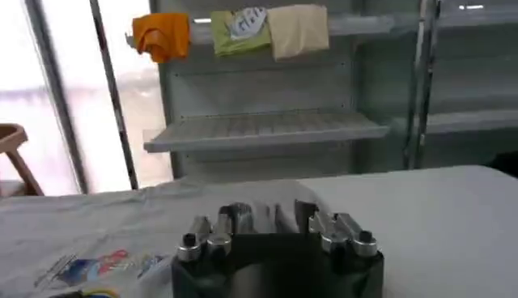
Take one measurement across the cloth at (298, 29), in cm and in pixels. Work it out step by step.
Physical span ≈ 18.6 cm
Endpoints: (271, 34), (327, 25)
Span in pixels = sqrt((327 - 271)^2 + (34 - 25)^2) = 57 px
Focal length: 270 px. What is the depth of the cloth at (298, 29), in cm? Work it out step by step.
Distance from the camera = focal length * physical span / span in pixels = 270 * 18.6 / 57 = 88.1 cm
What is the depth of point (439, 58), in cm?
127.5
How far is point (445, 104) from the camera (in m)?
1.30
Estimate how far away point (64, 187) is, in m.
1.73
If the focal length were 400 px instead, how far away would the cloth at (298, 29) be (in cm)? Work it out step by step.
Distance from the camera = focal length * physical span / span in pixels = 400 * 18.6 / 57 = 130.5 cm
